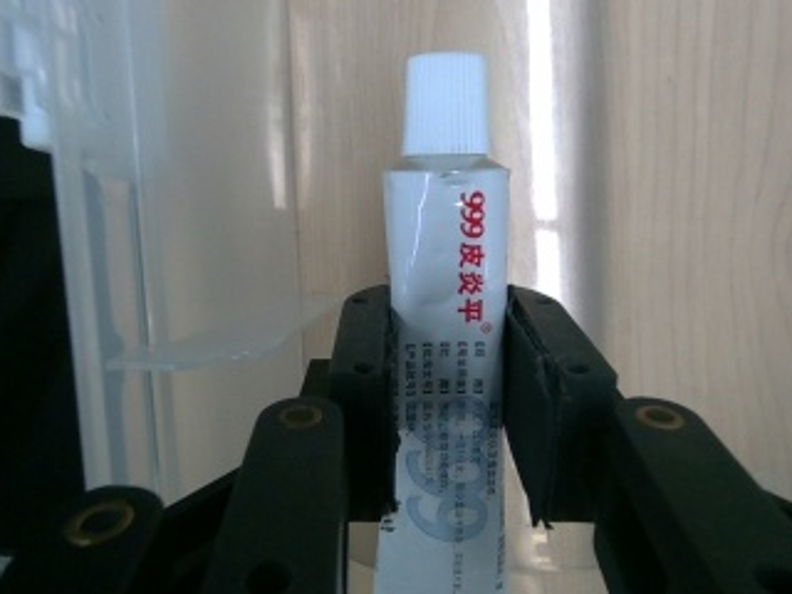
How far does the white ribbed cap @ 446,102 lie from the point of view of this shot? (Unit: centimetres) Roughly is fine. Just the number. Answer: 9
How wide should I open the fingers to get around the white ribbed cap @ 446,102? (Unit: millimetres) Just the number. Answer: 14
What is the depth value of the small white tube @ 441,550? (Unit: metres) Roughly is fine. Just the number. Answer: 0.10
